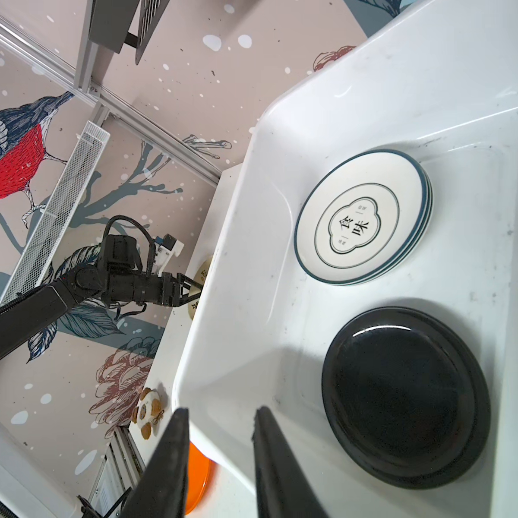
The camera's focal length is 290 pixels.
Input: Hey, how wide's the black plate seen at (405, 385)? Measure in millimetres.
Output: 142 mm.
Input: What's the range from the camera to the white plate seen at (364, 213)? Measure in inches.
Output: 15.0 in.
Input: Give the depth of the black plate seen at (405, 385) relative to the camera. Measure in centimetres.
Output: 27.8 cm.
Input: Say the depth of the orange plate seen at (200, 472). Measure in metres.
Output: 0.468 m.
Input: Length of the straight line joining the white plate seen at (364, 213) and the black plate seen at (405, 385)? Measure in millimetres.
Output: 198 mm.
